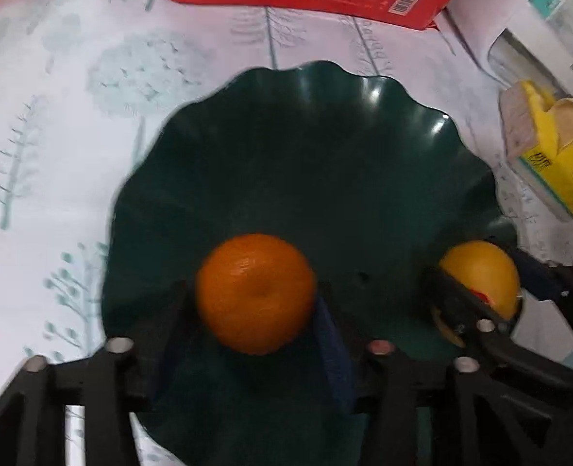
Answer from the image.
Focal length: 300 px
deeper object, the dark green scalloped plate at (296, 137) vs the spot at pixel (452, 33): The spot at pixel (452, 33)
the deep orange tangerine at (255, 290) distance from viewpoint: 98 mm
the spot at pixel (366, 371)/the spot at pixel (1, 176) farther from lens: The spot at pixel (1, 176)
estimated 3D distance, the dark green scalloped plate at (296, 137) to the deep orange tangerine at (255, 290): 91 mm
the spot at pixel (367, 109) range from camera: 165 mm
depth order the spot at pixel (182, 165) vs the spot at pixel (417, 375) - farther: The spot at pixel (182, 165)
direct distance the spot at pixel (367, 109)–the spot at pixel (182, 165): 113 mm
measured depth of the spot at pixel (247, 144): 144 mm
